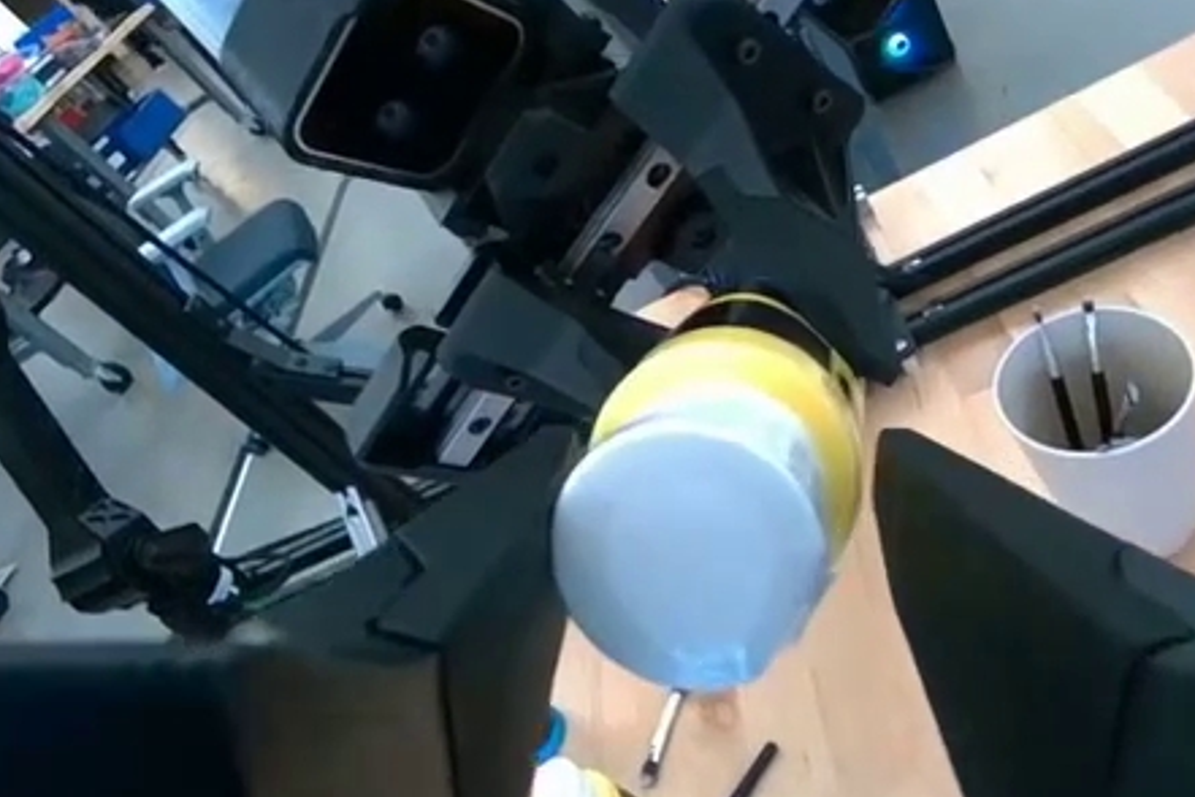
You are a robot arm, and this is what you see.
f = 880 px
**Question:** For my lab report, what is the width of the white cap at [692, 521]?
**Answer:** 0.026 meters

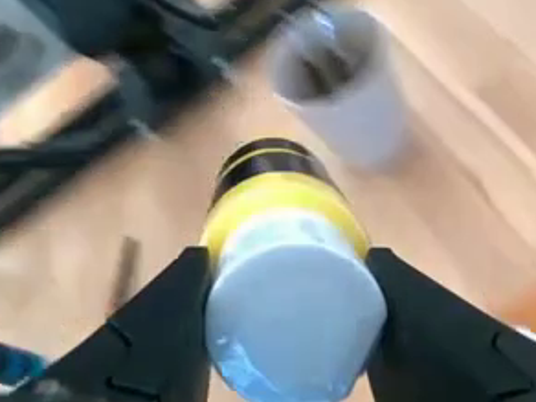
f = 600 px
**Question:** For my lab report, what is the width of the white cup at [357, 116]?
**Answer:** 0.075 meters

